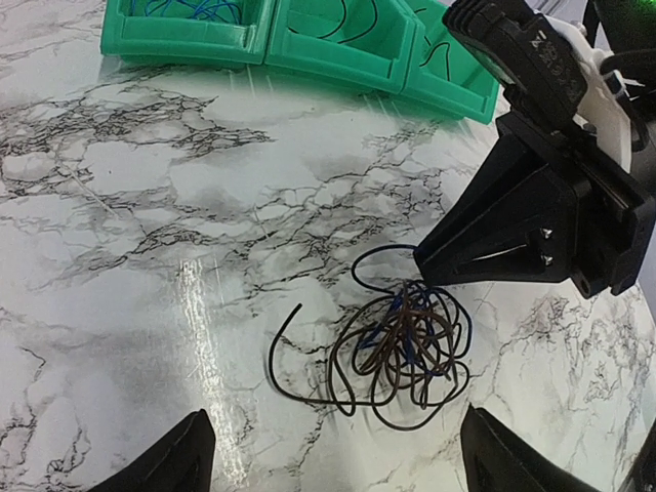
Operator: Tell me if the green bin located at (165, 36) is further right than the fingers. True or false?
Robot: False.
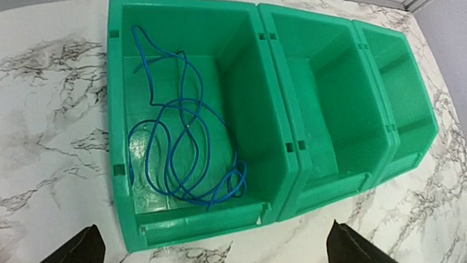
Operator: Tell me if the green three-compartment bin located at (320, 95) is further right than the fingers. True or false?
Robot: True.
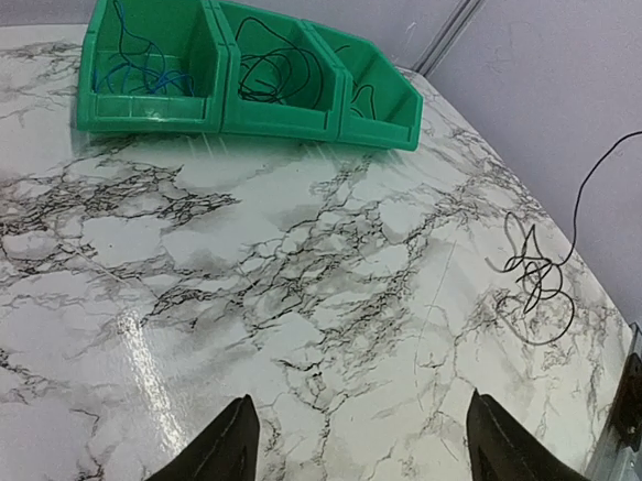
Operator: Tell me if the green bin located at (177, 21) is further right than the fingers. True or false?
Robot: False.
